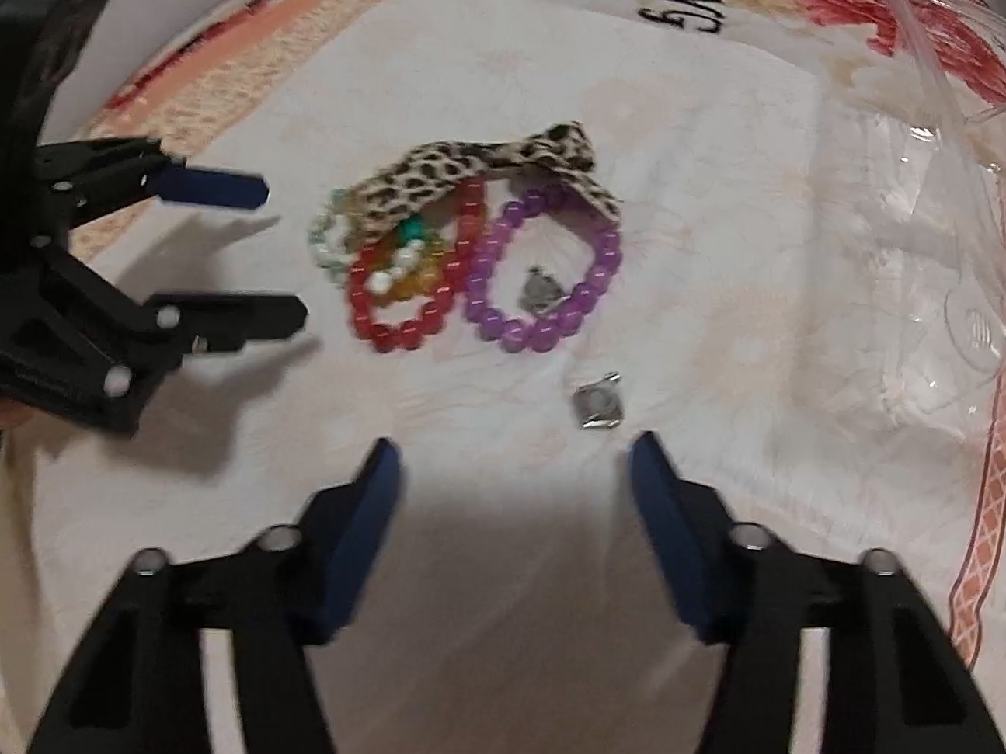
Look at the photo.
**From the camera's view, which way should the leopard-print bow not be slid if it is meant to get closer to the silver charm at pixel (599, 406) sideways: left or right?**
Left

**Does moving the silver charm a short way to the right in the image take it farther from the leopard-print bow?**
Yes

**Suppose the picture is drawn on a screen starting at its top row. Which shows up first, the leopard-print bow or the silver charm?**
The leopard-print bow

